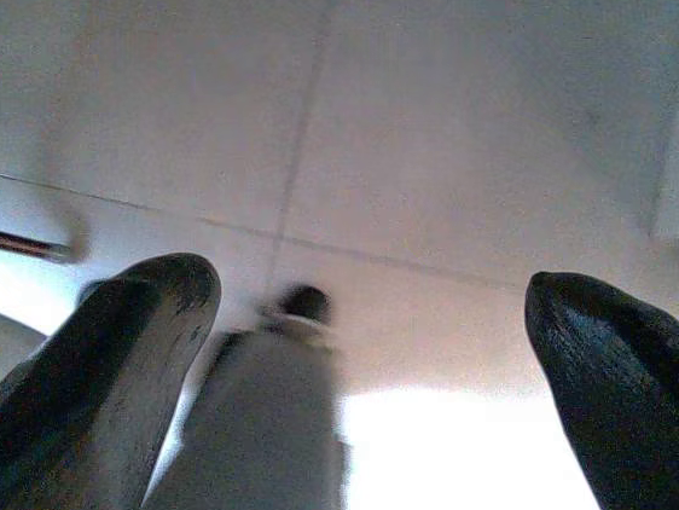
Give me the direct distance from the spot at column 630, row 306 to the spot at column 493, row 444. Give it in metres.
About 0.621 m

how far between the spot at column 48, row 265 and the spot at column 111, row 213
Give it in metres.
About 0.104 m

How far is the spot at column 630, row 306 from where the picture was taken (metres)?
About 0.076 m

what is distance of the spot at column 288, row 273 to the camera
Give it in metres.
About 0.608 m

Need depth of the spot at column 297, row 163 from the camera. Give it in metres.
About 0.601 m

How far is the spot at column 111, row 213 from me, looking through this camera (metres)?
About 0.597 m

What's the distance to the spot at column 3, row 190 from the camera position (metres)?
About 0.591 m

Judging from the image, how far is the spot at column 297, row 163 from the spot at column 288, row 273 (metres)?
About 0.137 m

